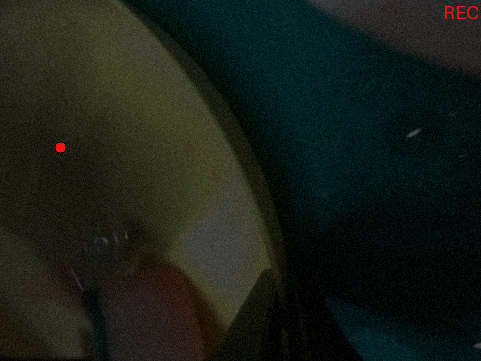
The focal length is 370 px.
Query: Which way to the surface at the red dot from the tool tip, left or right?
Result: left
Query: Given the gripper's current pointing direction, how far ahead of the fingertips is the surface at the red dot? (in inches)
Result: 2.3
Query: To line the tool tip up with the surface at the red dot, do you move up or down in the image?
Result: up
